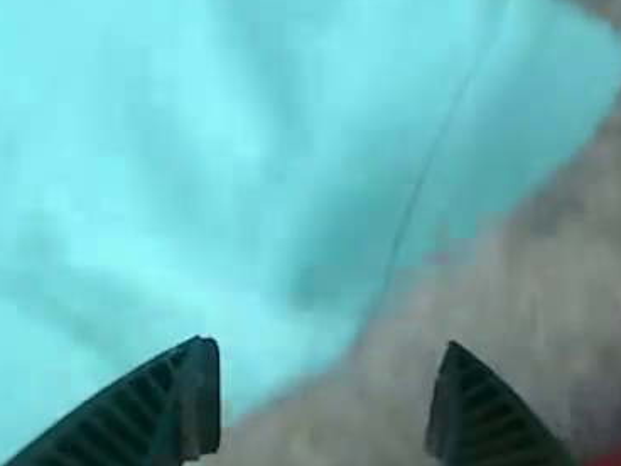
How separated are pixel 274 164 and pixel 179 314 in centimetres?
4.5

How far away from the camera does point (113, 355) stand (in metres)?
0.18

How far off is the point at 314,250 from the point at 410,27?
0.05 metres

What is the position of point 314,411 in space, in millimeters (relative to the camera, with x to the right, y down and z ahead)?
(1, 44, 189)

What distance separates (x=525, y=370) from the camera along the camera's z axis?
180 mm

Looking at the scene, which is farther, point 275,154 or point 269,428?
point 269,428

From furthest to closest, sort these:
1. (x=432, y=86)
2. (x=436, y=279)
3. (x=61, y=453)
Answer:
(x=436, y=279)
(x=432, y=86)
(x=61, y=453)

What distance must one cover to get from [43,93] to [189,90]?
0.096 ft

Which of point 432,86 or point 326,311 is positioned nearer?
point 432,86

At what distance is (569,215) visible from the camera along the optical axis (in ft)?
0.52

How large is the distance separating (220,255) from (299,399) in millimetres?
45

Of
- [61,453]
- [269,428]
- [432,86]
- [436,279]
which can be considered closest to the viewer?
[61,453]

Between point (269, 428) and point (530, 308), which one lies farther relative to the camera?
point (269, 428)

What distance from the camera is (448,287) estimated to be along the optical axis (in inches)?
6.66

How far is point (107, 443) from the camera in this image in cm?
10.1

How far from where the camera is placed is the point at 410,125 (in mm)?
150

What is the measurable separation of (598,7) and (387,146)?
0.146 feet

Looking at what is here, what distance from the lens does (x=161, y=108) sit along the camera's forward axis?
150mm

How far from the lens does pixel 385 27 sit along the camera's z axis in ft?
0.46

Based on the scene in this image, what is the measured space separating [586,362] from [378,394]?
0.05m

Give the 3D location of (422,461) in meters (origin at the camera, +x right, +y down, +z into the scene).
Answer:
(0.029, 0.059, 0.196)

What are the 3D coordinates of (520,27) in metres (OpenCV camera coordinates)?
(0.038, -0.037, 0.140)

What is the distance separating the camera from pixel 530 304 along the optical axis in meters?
0.17
